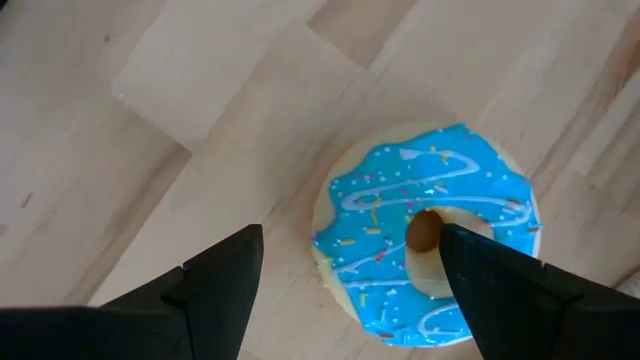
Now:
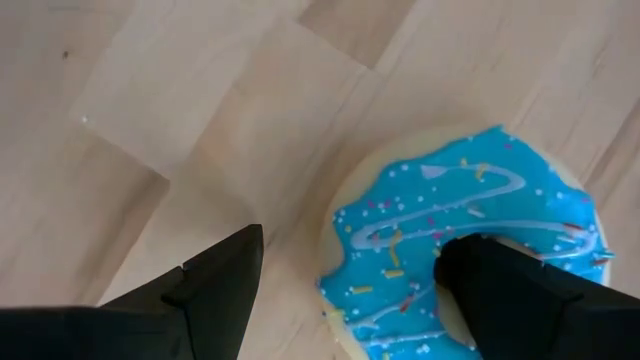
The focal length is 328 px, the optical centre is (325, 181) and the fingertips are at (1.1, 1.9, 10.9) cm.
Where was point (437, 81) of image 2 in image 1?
[419, 83]
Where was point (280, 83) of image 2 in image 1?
[289, 77]
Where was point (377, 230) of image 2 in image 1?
[361, 196]
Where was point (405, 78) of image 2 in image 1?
[393, 79]
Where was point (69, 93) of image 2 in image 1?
[108, 72]
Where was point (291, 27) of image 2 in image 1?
[301, 30]
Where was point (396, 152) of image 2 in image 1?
[382, 138]
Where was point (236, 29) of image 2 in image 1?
[254, 29]
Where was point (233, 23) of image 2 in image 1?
[252, 23]
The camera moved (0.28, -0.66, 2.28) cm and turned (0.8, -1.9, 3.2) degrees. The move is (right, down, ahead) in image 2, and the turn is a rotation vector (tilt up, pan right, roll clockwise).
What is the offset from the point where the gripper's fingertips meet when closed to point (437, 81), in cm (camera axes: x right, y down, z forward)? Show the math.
In image 1: (419, 83)
Lens distortion: small
With the camera's turn undone = (419, 83) rotated by (-0.8, 1.9, -3.2) degrees = (425, 82)
Parallax in x = 425 - 437 = -12 px
Pixels from centre = 425 - 325 = 100 px
Depth = (focal length * move right - pixels from centre * move ahead) / parallax = (328 * 0.28 - 100 * 2.28) / (-12) = (91.84 - 228) / (-12) = -136.16 / (-12) = 11.3 cm
Right of the camera = (x - centre x) * depth / focal length = (437 - 325) * 11.3 / 328 = 3.9 cm
Down from the camera = (y - centre y) * depth / focal length = (81 - 181) * 11.3 / 328 = -3.4 cm
From the fingertips = (right, down, depth) - fingertips = (3.9, -3.4, 11.3) - (1.1, 1.9, 10.9) = (2.8, -5.3, 0.4) cm
Between the fingers? no
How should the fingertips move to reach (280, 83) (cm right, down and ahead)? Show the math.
In image 1: (289, 77)
Lens distortion: small
With the camera's turn undone = (289, 77) rotated by (-0.8, 1.9, -3.2) degrees = (295, 84)
Parallax in x = 295 - 280 = 15 px
Pixels from centre = 295 - 325 = -30 px
Depth = (focal length * move right - pixels from centre * move ahead) / parallax = (328 * 0.28 - (-30) * 2.28) / 15 = (91.84 - (-68.4)) / 15 = 160.24 / 15 = 10.7 cm
Right of the camera = (x - centre x) * depth / focal length = (280 - 325) * 10.7 / 328 = -1.5 cm
Down from the camera = (y - centre y) * depth / focal length = (83 - 181) * 10.7 / 328 = -3.2 cm
From the fingertips = (right, down, depth) - fingertips = (-1.5, -3.2, 10.7) - (1.1, 1.9, 10.9) = (-2.6, -5.1, -0.2) cm
Between the fingers? no
